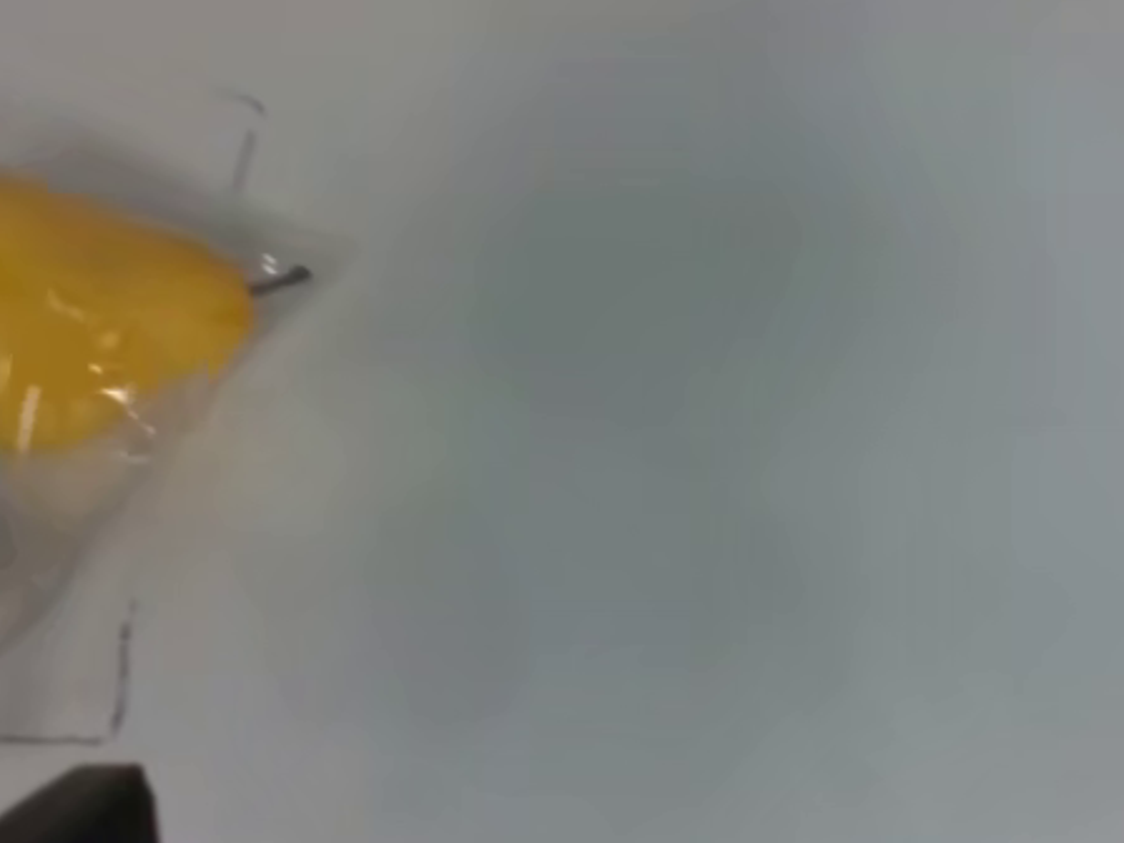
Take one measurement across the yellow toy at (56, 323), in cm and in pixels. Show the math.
Actual size ~ 7.5 cm
Edges: (7, 453), (101, 207)
Size in pixels = sqrt((101 - 7)**2 + (453 - 207)**2) = 263 px
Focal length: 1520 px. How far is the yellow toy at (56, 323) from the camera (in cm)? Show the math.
Depth = focal length * actual size / size in pixels = 1520 * 7.5 / 263 = 43.3 cm
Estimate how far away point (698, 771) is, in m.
0.422
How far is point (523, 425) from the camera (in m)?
0.467
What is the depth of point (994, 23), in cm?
55.2
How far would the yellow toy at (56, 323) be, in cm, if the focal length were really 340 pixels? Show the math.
Depth = focal length * actual size / size in pixels = 340 * 7.5 / 263 = 9.7 cm
